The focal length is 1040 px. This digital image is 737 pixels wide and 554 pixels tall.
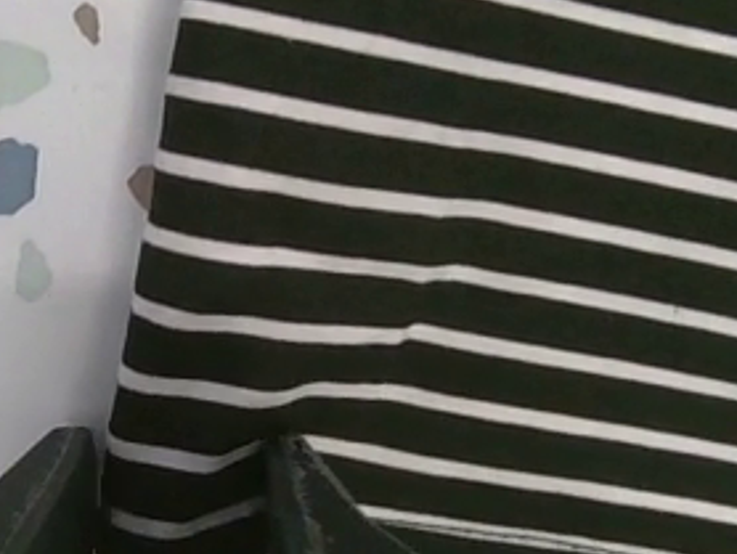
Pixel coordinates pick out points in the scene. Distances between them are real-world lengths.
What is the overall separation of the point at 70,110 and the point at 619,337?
0.085 metres

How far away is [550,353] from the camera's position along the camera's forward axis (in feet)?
0.510

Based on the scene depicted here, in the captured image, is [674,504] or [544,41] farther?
[674,504]

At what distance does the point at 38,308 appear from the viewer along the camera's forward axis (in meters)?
0.141

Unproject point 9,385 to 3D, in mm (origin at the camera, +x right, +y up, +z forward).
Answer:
(-51, -16, 142)

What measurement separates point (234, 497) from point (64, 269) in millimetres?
41

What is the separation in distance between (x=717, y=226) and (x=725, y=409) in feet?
0.093

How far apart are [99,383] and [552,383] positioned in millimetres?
66

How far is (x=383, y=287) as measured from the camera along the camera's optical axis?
0.482ft

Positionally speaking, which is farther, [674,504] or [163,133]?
[674,504]

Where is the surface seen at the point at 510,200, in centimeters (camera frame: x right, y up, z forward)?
(1.9, 1.1, 14.8)

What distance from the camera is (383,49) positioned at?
13.8 cm

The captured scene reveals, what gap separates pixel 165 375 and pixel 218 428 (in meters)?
0.011

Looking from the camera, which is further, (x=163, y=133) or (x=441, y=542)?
(x=441, y=542)

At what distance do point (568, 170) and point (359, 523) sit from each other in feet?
0.213

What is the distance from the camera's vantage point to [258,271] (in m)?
0.139

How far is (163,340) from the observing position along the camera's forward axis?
5.42 inches

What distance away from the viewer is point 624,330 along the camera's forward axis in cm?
15.7

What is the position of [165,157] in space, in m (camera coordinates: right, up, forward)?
(-0.027, 0.016, 0.134)

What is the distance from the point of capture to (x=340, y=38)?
0.445ft

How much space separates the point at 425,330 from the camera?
151 mm
